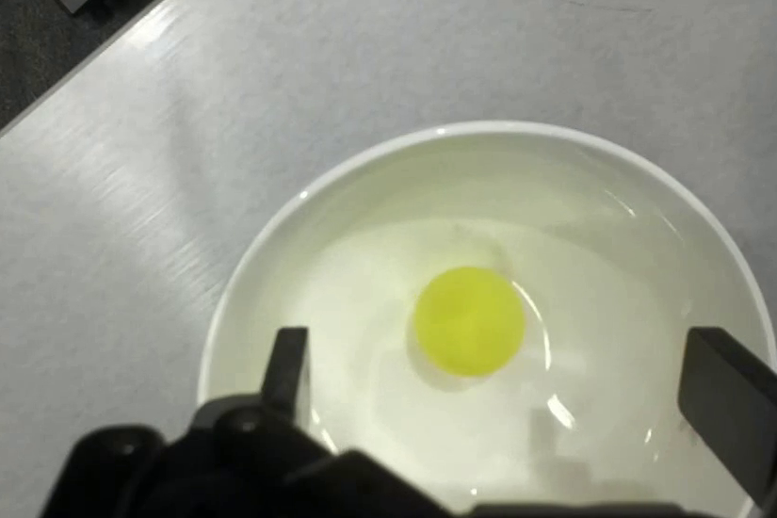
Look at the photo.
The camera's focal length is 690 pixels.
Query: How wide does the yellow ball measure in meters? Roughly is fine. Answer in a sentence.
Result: The yellow ball measures 0.04 m across.
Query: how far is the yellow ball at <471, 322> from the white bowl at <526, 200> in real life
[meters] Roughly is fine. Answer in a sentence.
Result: The vector from the white bowl at <526, 200> to the yellow ball at <471, 322> has a length of 0.05 m.
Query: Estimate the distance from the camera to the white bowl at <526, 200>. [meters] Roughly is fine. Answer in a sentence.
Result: Relative to the camera, the white bowl at <526, 200> sits at a depth of 0.24 m.
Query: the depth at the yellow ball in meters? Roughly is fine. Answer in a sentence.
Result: Along the camera's viewing axis, the yellow ball is 0.25 m out.
